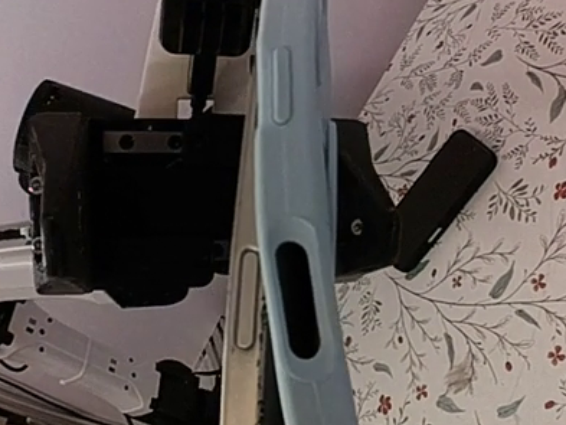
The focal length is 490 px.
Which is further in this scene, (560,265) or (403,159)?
(403,159)

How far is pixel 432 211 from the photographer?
0.469 meters

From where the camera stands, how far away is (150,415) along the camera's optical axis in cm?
54.0

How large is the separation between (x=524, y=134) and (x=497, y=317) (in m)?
0.174

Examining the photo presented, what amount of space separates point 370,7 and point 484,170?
0.416 metres

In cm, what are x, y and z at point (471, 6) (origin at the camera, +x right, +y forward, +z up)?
(24.2, 57.1, 27.1)

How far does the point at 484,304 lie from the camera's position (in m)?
0.378

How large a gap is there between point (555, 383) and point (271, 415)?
0.292 m

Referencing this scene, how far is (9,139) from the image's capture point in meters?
0.630

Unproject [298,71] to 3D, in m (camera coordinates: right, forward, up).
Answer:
(0.003, 0.090, 0.027)

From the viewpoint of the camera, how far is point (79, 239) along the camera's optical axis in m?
0.178

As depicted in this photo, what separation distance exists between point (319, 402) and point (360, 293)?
1.529ft

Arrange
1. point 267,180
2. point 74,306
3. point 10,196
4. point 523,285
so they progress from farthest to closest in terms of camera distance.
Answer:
point 74,306 > point 10,196 > point 523,285 > point 267,180

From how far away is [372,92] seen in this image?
0.775 m

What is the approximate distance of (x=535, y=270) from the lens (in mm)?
348

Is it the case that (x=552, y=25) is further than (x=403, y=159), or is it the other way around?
(x=403, y=159)

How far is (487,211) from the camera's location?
41.9cm

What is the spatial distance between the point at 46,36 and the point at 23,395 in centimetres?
58.4

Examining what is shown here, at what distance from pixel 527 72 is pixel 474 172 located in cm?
12.2

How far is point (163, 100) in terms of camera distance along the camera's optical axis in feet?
0.694

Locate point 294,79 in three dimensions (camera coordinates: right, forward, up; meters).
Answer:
(0.002, 0.089, 0.025)

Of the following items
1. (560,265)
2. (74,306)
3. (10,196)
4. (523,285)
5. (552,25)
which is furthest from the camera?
(74,306)

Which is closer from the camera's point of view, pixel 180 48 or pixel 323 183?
pixel 323 183
